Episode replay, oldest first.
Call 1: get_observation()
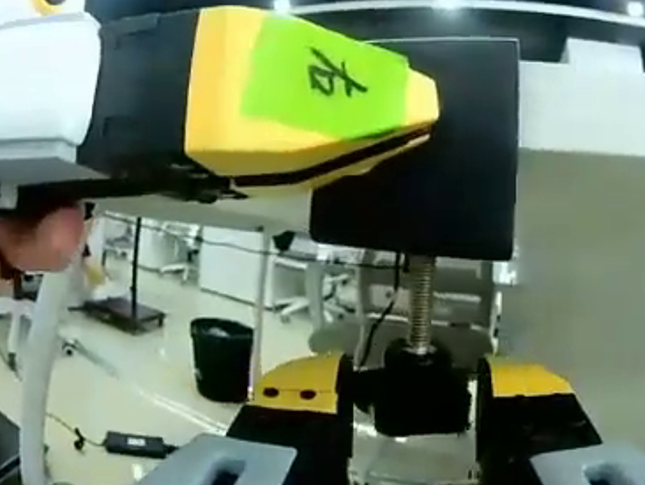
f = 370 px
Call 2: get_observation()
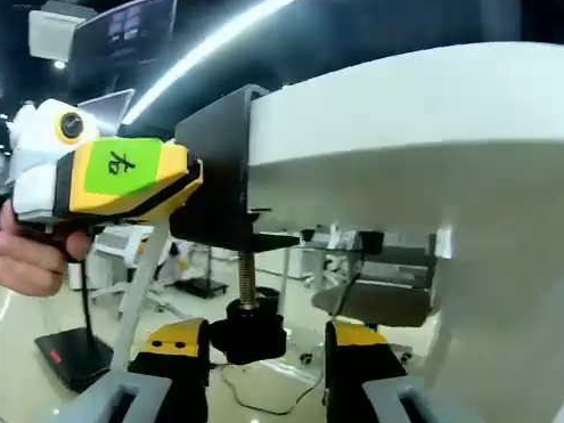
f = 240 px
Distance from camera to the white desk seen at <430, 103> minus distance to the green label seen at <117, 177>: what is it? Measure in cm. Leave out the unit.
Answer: -2.7
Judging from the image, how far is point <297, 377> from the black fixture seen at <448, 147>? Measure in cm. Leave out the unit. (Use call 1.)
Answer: 7.1
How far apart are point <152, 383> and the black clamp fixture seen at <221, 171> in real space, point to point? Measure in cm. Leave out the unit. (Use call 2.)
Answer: 7.3
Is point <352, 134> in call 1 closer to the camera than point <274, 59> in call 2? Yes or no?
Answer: yes
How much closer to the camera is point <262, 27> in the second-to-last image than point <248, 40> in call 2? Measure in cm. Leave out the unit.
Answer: 237.7
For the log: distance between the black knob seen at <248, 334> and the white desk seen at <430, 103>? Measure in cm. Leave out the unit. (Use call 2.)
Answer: 10.8
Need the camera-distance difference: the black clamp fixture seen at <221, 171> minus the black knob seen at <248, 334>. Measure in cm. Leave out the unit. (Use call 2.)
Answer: -2.1
